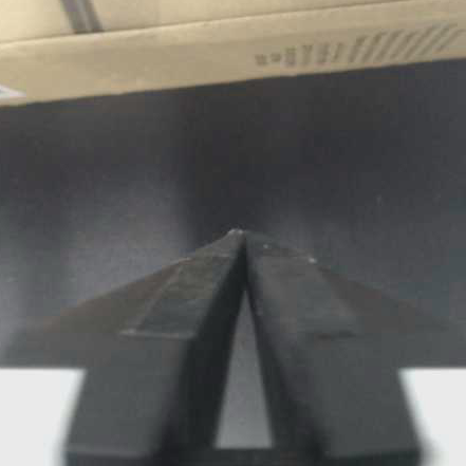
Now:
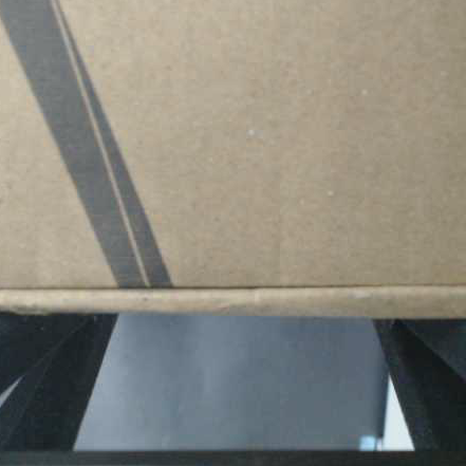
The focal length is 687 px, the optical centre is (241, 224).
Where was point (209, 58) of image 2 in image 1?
out of view
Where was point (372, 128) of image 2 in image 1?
out of view
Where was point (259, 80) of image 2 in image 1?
out of view
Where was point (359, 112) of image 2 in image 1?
out of view
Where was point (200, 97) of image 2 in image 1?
out of view
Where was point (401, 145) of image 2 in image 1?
out of view
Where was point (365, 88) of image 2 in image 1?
out of view
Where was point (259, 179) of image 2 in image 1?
out of view
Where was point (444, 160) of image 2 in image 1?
out of view
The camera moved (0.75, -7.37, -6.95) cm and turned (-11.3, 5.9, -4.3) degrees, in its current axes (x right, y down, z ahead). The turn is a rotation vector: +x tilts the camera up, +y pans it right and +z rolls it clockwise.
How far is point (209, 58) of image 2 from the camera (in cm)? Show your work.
Same point in image 1: out of view, so can't triangulate
Depth by eye ~ 8.5 cm
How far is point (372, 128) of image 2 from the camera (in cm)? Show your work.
Same point in image 1: out of view, so can't triangulate
Depth by eye ~ 8.9 cm
